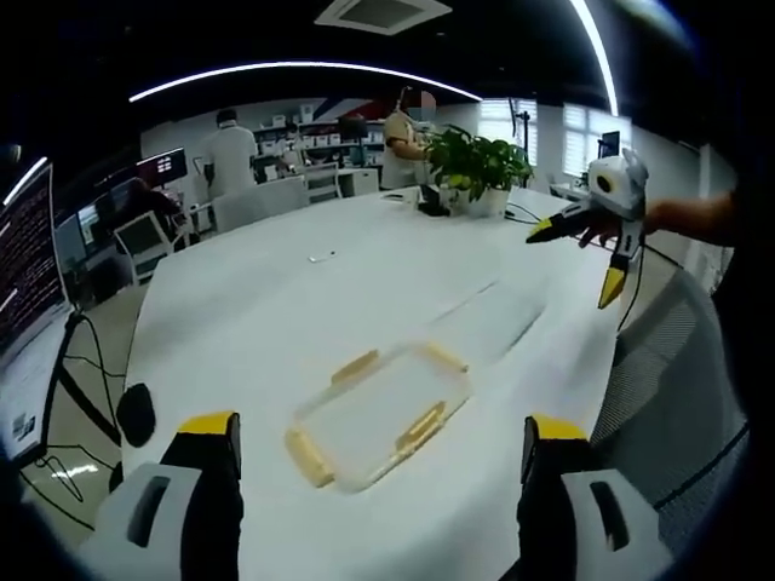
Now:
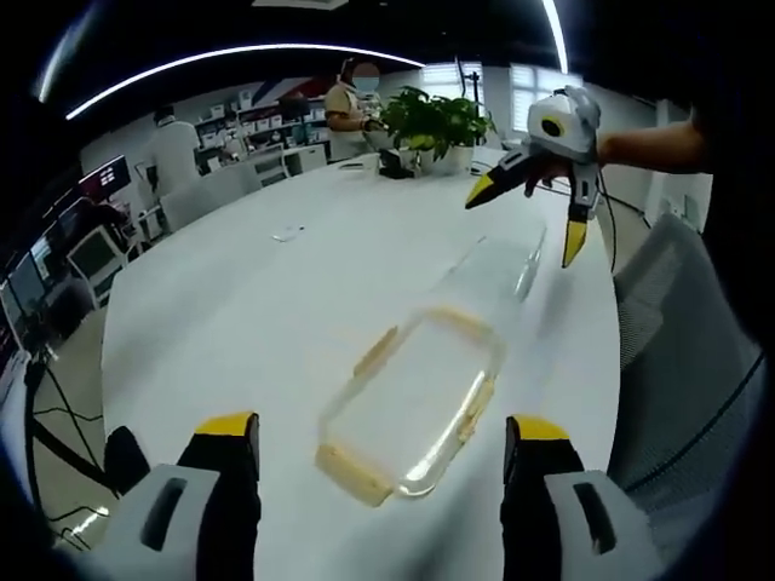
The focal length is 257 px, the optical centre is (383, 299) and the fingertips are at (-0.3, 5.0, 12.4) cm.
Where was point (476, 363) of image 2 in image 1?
[438, 396]
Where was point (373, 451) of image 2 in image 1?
[330, 446]
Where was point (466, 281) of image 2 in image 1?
[458, 324]
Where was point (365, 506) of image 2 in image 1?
[310, 485]
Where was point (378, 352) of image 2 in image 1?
[357, 369]
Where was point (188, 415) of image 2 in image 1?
[195, 393]
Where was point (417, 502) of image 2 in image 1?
[351, 495]
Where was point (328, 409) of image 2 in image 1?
[304, 408]
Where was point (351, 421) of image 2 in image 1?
[321, 420]
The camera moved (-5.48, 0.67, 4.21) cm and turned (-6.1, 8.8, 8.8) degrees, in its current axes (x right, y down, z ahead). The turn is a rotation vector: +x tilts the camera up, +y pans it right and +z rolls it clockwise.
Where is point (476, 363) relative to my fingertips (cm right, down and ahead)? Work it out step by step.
Same point in image 1: (438, 396)
Lens distortion: small
With the camera's turn undone = (438, 396) rotated by (6.1, -8.8, -8.8) degrees = (408, 358)
Disparity in x = 408 − 476 = -68 px
Pixels from centre = 408 − 383 = 25 px
Depth = (focal length × move right − pixels from centre × move ahead) / disparity = (257 × (-5.48) − 25 × 4.21) / (-68) = (-1408.36 − 105.25) / (-68) = -1513.61 / (-68) = 22.3 cm
Right of the camera ≈ 8.7 cm
Down from the camera ≈ 6.0 cm
From the fingertips = (right, down, depth) − fingertips = (8.7, 6.0, 22.3) − (-0.3, 5.0, 12.4) = (9.0, 1.0, 9.9) cm
Is that point where the fingertips would close? no
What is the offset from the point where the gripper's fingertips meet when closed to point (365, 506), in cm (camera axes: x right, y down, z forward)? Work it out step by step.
Same point in image 1: (310, 485)
Lens distortion: too large to triangulate
Estimated depth ≈ 13.7 cm
Right of the camera ≈ -1.3 cm
Down from the camera ≈ 14.6 cm
From the fingertips = (right, down, depth) − fingertips = (-1.3, 14.6, 13.7) − (-0.3, 5.0, 12.4) = (-1.0, 9.6, 1.3) cm
Is that point where the fingertips would close? no
